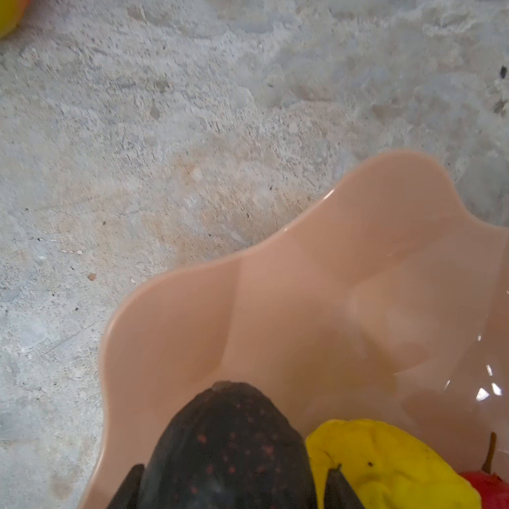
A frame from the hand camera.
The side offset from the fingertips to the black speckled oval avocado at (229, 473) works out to 4 mm left.
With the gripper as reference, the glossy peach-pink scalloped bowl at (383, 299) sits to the right.
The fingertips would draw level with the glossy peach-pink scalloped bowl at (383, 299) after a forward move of 75 mm.
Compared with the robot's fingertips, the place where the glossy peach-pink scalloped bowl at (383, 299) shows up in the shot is higher.
